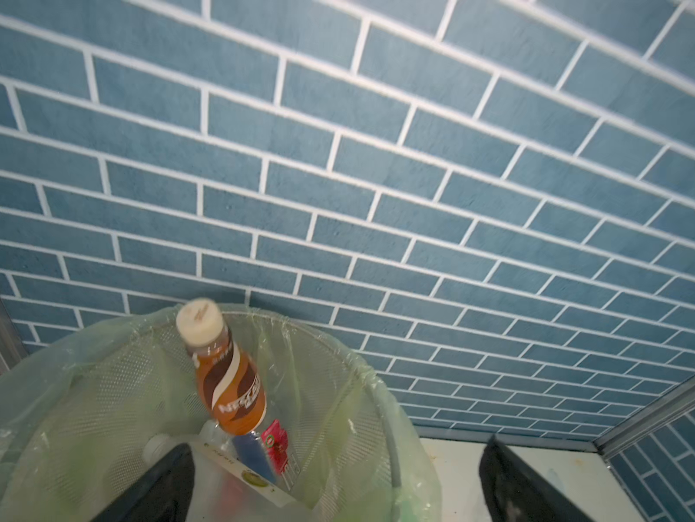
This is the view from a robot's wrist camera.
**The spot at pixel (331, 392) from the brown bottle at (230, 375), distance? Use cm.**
11.1

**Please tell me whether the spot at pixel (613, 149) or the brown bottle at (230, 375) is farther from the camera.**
spot at pixel (613, 149)

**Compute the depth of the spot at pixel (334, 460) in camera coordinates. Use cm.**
30.1

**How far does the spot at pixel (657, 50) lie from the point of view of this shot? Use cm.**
29.0

